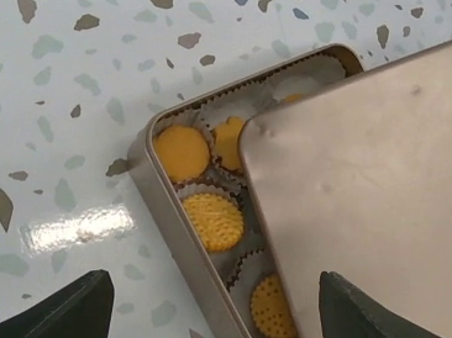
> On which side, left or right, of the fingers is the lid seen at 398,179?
Right
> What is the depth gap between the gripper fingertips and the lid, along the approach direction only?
~11.9 cm
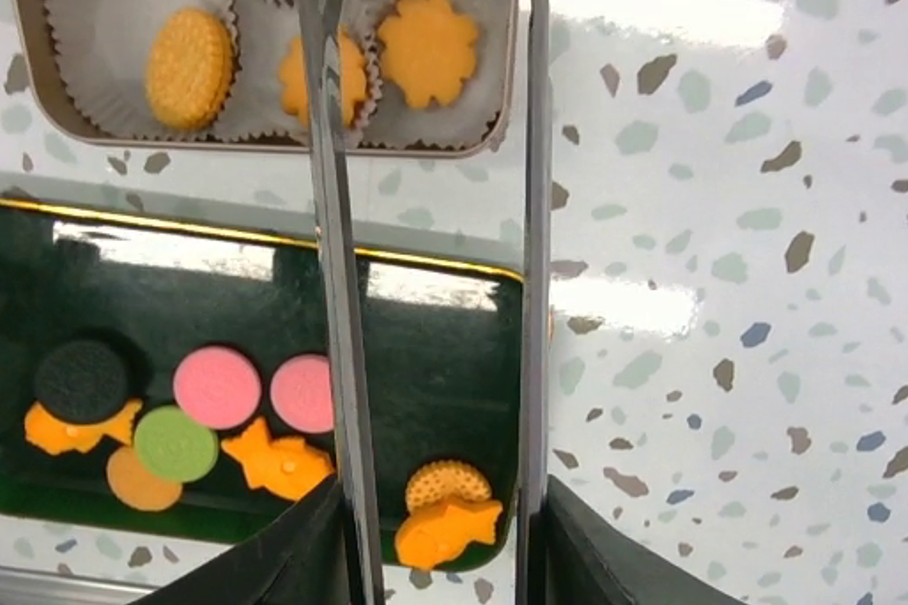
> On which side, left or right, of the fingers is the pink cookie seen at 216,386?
Left
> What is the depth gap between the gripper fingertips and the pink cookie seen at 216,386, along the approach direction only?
~15.8 cm
